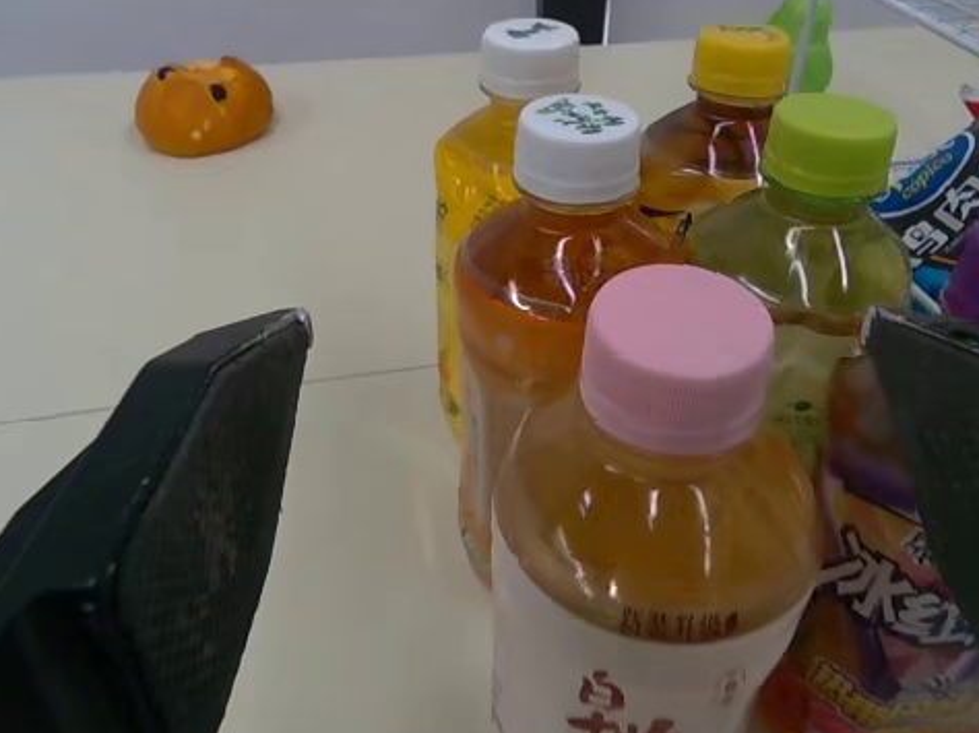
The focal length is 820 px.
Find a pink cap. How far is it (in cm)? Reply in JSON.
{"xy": [680, 337], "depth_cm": 12.6}
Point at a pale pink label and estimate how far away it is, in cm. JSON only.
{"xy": [575, 688], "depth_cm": 14.7}
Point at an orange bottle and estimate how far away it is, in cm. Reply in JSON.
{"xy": [529, 267], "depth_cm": 19.4}
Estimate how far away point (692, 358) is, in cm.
12.2
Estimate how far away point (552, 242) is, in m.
0.19
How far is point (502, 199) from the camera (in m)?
0.24
